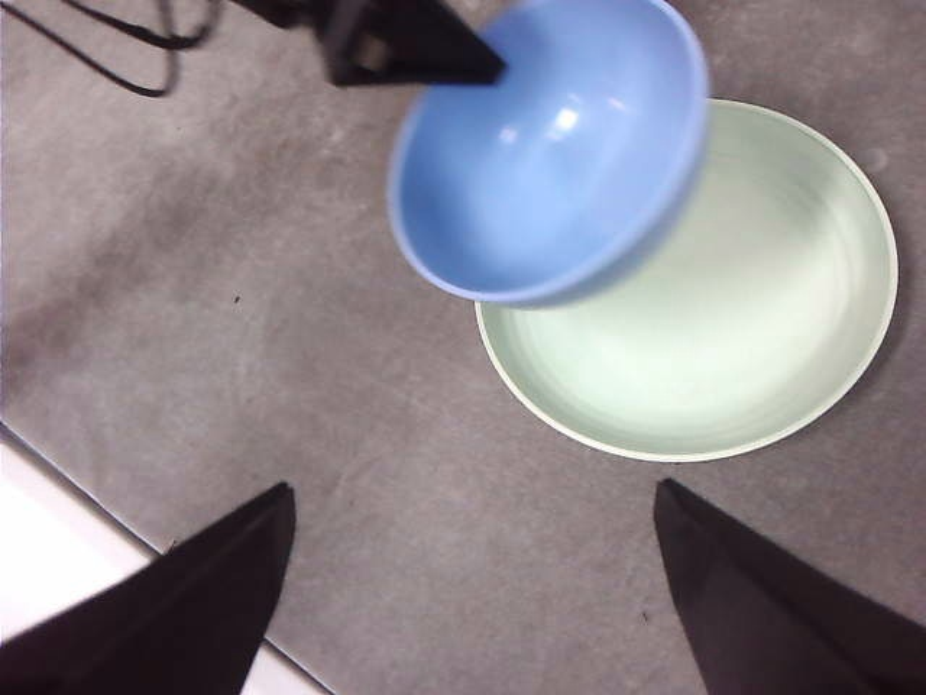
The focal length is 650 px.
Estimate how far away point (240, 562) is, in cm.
9.9
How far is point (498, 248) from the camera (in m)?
0.30
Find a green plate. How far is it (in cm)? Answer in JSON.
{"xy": [754, 319], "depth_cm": 32.5}
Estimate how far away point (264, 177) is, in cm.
46.7
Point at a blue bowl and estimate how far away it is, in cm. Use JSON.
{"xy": [536, 181], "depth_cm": 30.7}
